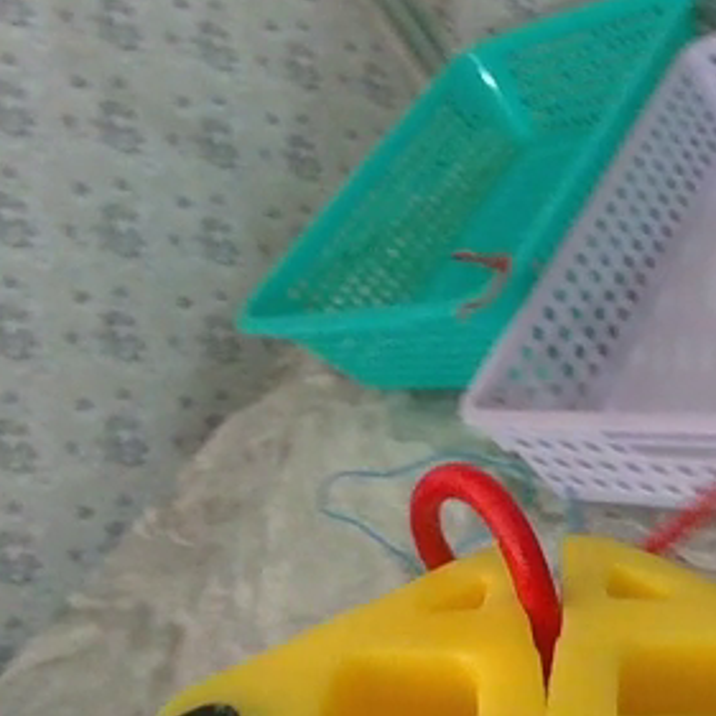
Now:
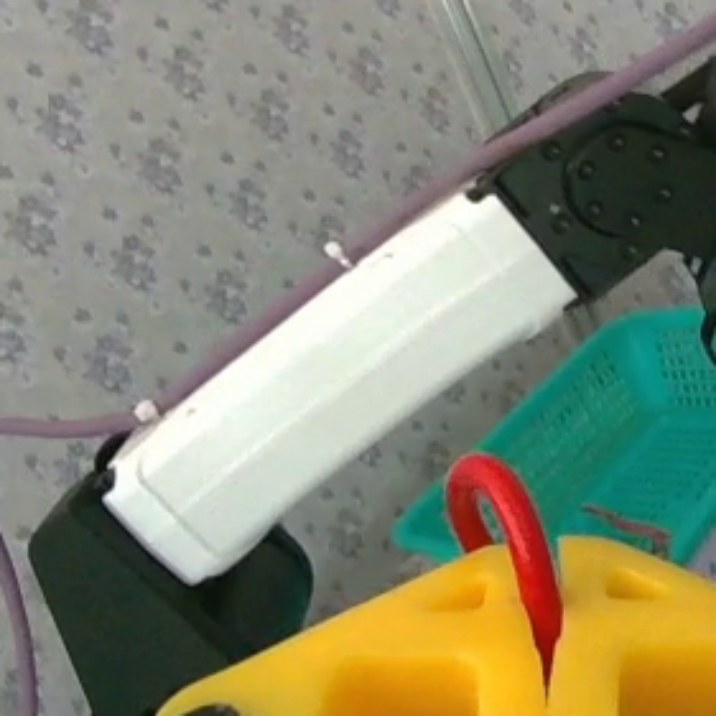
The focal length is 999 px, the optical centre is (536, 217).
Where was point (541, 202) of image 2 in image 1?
moved
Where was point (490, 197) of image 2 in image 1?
moved
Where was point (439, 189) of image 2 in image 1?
moved
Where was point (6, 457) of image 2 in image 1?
out of view
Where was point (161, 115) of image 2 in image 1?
out of view
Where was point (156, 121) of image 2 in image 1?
out of view
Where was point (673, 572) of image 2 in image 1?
on the gripper
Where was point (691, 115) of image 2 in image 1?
moved
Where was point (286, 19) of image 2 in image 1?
out of view
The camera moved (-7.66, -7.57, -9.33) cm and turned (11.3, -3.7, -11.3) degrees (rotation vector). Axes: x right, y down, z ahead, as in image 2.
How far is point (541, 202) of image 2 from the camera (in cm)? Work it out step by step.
In image 1: it moved, so can't triangulate
Estimated depth ≈ 32.8 cm
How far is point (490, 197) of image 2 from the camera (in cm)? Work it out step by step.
In image 1: it moved, so can't triangulate
Estimated depth ≈ 33.2 cm
